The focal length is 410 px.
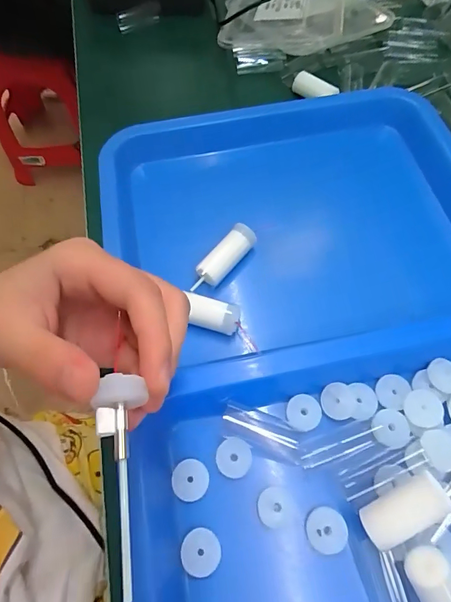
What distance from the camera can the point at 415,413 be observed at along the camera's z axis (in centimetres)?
25.2

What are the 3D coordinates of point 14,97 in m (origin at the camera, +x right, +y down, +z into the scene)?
(-0.659, -0.636, 1.202)

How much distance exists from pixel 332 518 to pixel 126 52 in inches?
18.41

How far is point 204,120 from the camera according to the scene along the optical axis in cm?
32.9

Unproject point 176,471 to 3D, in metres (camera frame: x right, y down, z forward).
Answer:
(-0.028, 0.096, 0.244)

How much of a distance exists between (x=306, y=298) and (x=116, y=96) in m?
0.326

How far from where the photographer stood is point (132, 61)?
1.407 feet

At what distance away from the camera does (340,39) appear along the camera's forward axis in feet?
1.214

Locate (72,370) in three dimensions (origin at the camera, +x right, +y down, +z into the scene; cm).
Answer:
(-5.3, 2.3, 14.3)

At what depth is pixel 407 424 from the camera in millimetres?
252

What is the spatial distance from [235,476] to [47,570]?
0.730 feet

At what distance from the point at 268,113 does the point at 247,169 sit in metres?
0.051

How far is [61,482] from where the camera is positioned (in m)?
0.408

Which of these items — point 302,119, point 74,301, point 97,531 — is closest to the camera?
point 74,301

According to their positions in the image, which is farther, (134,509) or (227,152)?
(227,152)

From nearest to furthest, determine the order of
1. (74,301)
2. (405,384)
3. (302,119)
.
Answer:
(74,301), (405,384), (302,119)

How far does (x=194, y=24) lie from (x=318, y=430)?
1.486 ft

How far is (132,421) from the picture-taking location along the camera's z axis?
0.537 ft

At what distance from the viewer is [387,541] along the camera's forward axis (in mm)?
208

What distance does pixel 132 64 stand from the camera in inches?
16.96

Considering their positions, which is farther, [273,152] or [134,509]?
[273,152]

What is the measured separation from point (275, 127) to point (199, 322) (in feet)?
0.625

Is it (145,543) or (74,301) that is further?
(145,543)
